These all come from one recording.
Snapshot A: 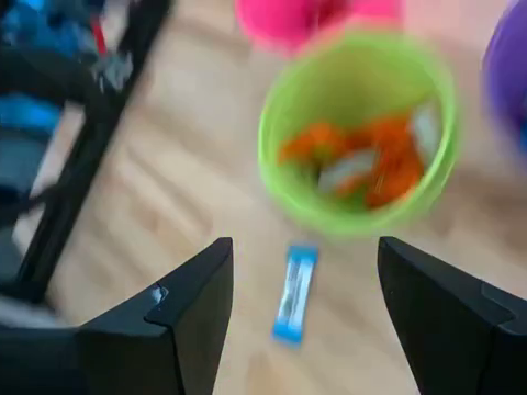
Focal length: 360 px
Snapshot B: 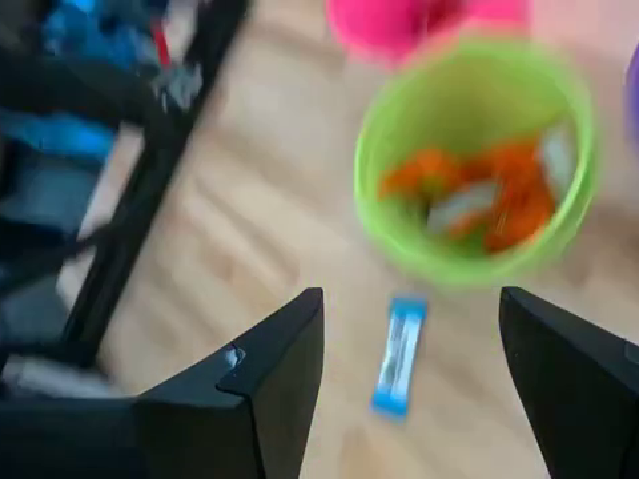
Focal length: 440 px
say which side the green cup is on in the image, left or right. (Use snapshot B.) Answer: Right.
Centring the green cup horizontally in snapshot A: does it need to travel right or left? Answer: Left.
